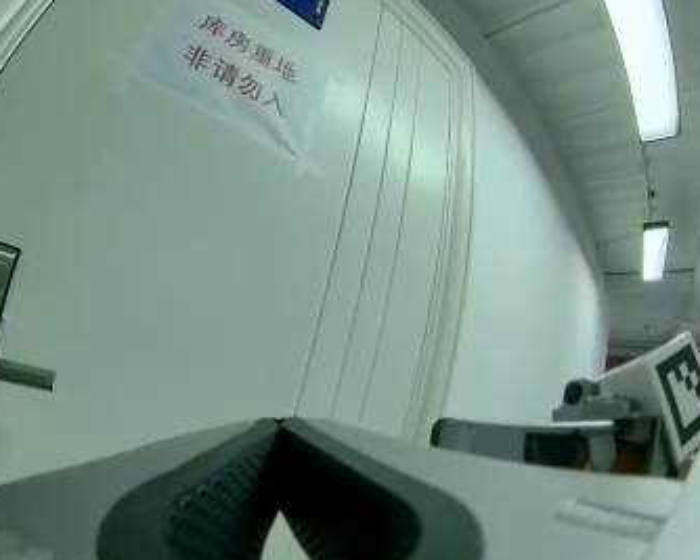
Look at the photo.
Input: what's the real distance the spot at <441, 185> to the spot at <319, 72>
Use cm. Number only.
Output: 42.3
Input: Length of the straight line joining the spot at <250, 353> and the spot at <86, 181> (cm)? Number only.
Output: 32.6
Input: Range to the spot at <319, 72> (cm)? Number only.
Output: 53.6
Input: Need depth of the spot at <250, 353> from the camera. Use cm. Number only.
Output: 44.3
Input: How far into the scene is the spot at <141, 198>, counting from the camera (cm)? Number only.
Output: 33.3
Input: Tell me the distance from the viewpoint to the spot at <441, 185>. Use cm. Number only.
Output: 80.9
